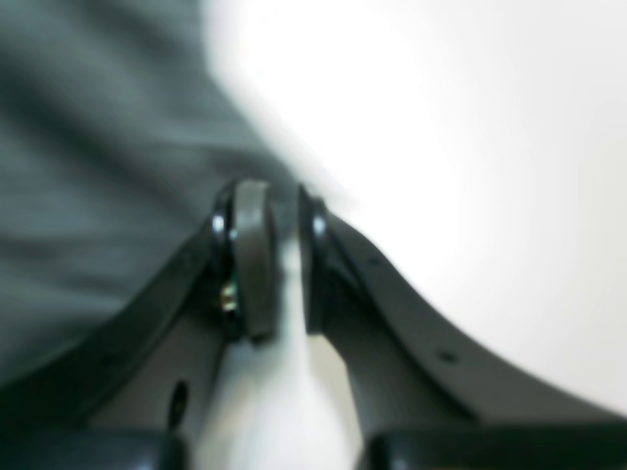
range to the point at (103, 351) = 5.5 centimeters
distance camera to the point at (34, 400) = 4.5 centimeters
the point at (115, 341) camera depth = 5.8 centimeters
the point at (423, 352) camera depth = 6.0 centimeters
dist the point at (115, 341) to the point at (423, 352) = 5.1 centimeters
the point at (513, 412) / the point at (103, 351) distance = 6.1 centimeters
